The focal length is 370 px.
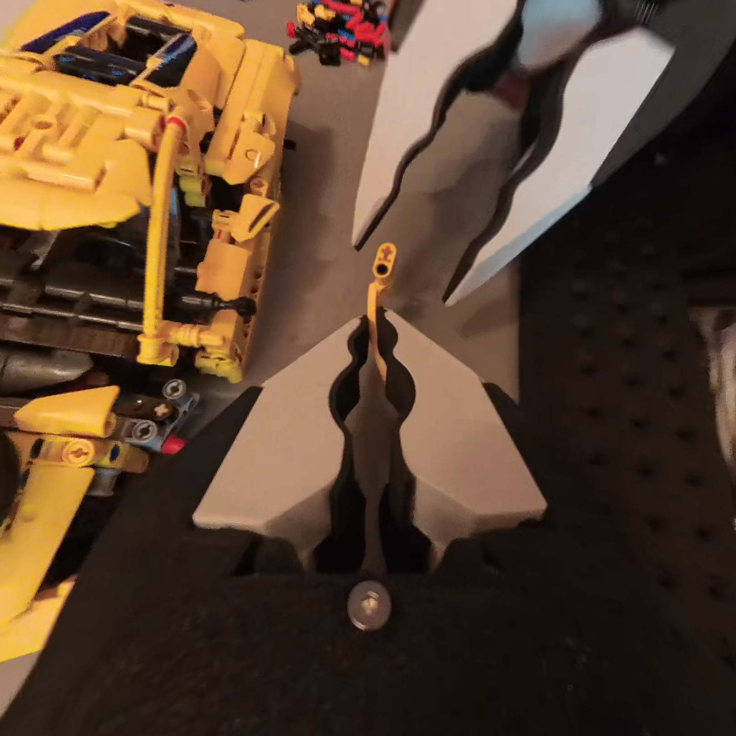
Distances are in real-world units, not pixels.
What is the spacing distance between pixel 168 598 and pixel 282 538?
0.056ft

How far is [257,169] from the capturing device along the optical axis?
0.482 feet

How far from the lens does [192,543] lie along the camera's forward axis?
63 mm

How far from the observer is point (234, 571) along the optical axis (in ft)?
0.20

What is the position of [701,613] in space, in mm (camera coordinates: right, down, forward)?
(130, 95, 145)

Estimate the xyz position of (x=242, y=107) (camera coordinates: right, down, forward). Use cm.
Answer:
(-5.4, -11.3, 15.4)

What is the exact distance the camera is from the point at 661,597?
5.5 cm

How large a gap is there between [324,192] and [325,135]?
0.154 ft

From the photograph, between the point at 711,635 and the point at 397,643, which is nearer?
the point at 397,643

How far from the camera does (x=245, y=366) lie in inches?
6.40

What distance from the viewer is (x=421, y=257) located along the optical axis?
8.06 inches

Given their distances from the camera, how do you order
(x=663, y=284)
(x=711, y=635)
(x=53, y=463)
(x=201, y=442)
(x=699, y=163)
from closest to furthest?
(x=201, y=442), (x=53, y=463), (x=711, y=635), (x=663, y=284), (x=699, y=163)

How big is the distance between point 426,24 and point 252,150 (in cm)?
7.8

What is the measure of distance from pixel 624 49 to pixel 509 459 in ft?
0.43

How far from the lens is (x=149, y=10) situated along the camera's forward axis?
0.527ft

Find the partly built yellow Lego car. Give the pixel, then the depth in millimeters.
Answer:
(83, 126), 113 millimeters

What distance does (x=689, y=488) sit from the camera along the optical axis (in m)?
0.16
